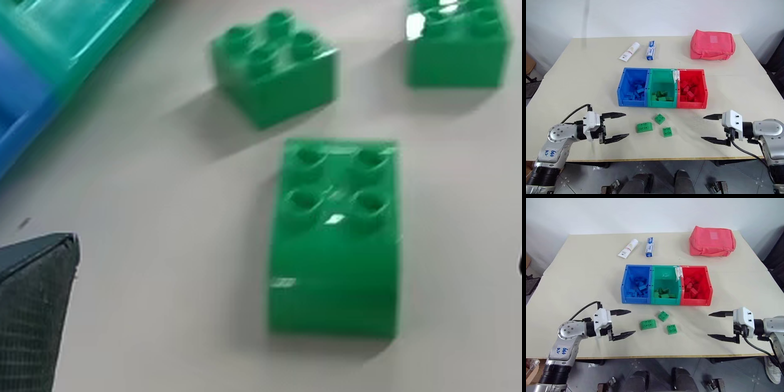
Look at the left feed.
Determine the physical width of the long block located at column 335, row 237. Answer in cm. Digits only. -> 2.9
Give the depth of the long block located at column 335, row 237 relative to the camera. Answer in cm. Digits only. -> 15.5
